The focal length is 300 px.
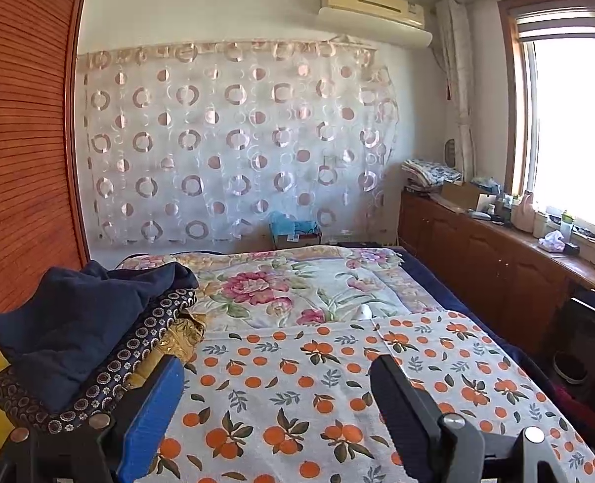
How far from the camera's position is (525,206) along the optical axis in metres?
1.37

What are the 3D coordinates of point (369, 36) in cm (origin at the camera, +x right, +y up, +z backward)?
(53.5, 150.0, -181.2)

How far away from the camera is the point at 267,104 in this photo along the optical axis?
73.75 inches

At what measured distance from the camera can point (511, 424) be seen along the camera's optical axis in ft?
0.86

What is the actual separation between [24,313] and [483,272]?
1.78 metres

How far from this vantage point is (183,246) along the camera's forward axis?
6.633 feet

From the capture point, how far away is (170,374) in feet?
0.31

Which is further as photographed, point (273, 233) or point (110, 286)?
point (273, 233)

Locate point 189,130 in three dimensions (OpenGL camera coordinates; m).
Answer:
(-0.680, 0.740, -1.812)

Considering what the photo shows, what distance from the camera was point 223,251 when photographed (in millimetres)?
2088

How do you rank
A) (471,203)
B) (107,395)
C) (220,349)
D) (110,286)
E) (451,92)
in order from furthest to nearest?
(451,92), (471,203), (220,349), (110,286), (107,395)

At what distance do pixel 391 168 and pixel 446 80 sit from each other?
0.94 meters

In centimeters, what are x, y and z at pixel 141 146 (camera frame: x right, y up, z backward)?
(-100.0, 65.5, -176.8)

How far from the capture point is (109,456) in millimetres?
51

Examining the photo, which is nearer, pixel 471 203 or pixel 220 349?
pixel 220 349

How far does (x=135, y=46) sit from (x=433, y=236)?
234.5cm

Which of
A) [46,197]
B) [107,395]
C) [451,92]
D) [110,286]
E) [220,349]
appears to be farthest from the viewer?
[451,92]

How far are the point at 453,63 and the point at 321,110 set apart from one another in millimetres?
1068

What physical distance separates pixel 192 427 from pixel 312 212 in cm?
192.7

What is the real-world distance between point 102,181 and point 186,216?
2.176ft

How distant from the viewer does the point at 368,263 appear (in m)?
1.39

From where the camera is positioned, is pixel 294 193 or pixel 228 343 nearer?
pixel 228 343

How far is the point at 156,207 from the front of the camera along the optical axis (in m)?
1.91
